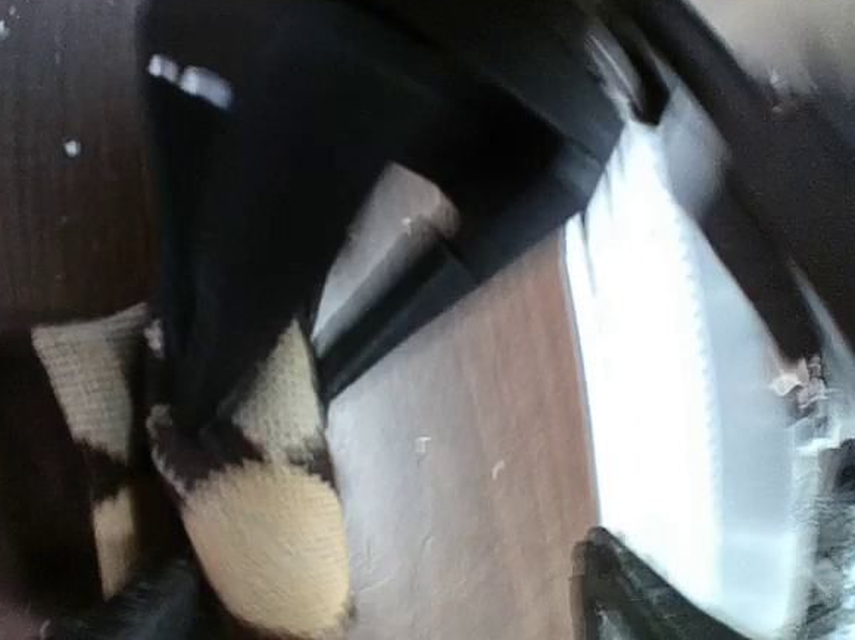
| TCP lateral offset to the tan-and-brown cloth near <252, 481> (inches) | left 1.0 |
